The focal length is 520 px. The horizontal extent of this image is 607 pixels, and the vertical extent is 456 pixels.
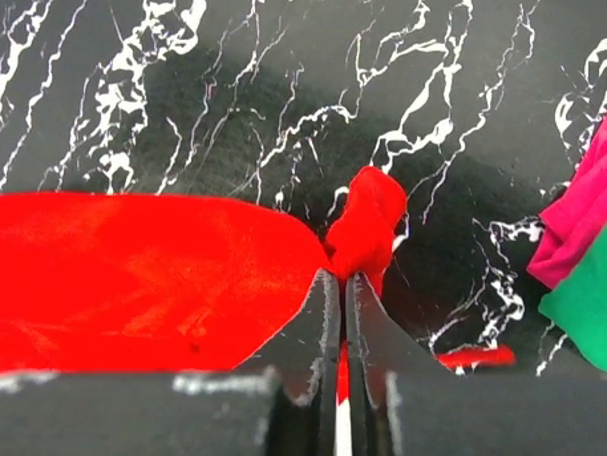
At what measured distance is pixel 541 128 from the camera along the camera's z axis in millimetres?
364

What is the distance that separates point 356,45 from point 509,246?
0.190 meters

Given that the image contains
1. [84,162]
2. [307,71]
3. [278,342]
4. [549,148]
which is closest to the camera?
[278,342]

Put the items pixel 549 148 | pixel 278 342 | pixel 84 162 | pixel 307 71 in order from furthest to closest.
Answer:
pixel 84 162, pixel 307 71, pixel 549 148, pixel 278 342

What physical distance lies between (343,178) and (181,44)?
6.81 inches

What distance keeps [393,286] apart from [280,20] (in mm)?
225

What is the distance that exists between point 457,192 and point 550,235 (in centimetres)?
7.2

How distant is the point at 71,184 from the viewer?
0.436 meters

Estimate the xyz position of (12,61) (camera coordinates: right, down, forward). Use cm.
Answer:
(-24.5, -14.1, 45.5)

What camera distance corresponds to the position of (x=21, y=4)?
0.456m

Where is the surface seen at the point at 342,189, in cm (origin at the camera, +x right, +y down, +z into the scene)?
(3.0, -2.9, 39.1)

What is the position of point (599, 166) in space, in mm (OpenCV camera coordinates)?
(204, -42, 340)

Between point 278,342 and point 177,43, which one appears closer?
point 278,342

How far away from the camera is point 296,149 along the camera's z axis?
0.400 meters

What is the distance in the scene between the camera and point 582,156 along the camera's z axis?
35.7 cm

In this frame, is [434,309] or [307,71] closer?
[434,309]

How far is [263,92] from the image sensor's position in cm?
40.8

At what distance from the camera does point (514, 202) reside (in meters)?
0.365

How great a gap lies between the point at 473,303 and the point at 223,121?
23.5 centimetres

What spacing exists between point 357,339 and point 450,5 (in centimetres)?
35.9

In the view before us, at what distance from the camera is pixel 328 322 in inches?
4.12

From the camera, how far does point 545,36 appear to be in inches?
14.44

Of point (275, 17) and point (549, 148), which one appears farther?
point (275, 17)
